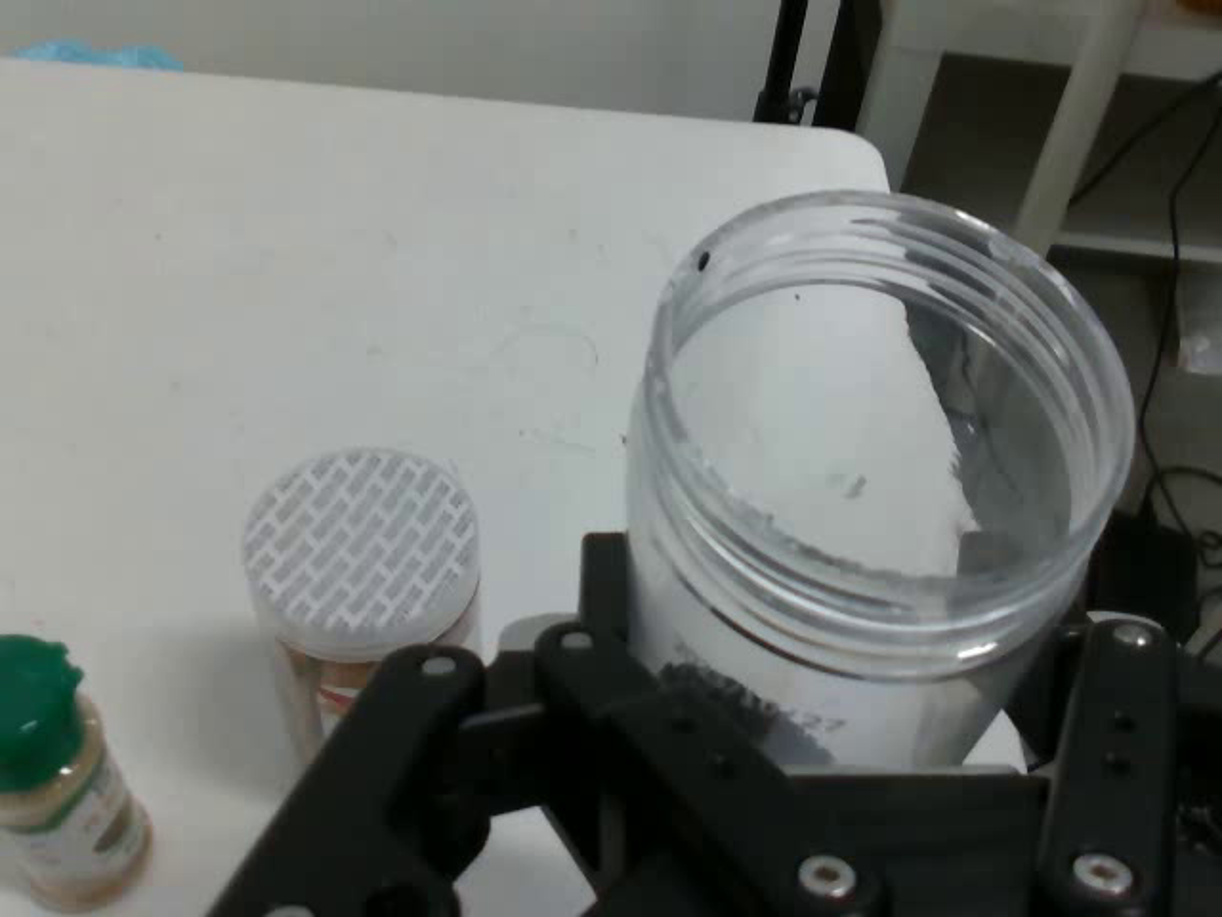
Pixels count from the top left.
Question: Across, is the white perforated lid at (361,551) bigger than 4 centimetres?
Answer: Yes.

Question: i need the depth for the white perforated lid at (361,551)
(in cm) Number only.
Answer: 31.7

